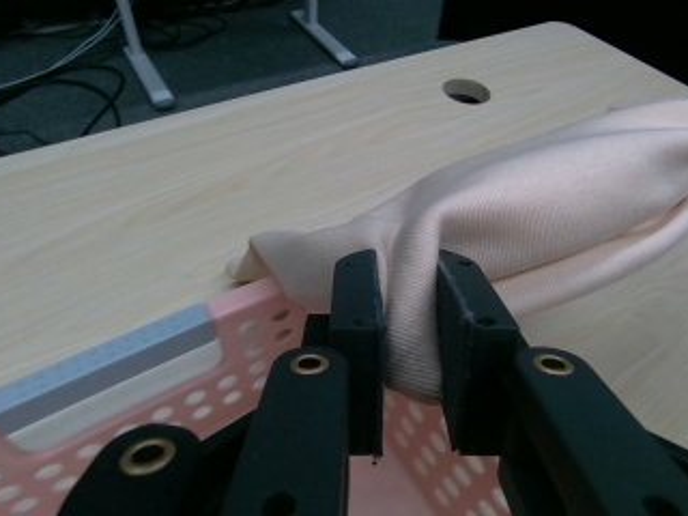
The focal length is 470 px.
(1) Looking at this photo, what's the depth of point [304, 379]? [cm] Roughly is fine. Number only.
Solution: 7
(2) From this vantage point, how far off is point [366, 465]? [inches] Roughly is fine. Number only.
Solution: 9
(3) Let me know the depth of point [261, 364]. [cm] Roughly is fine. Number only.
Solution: 22
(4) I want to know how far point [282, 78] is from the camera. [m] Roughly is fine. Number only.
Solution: 1.82
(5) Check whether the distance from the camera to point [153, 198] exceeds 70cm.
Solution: nope
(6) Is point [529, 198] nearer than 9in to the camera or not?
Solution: yep
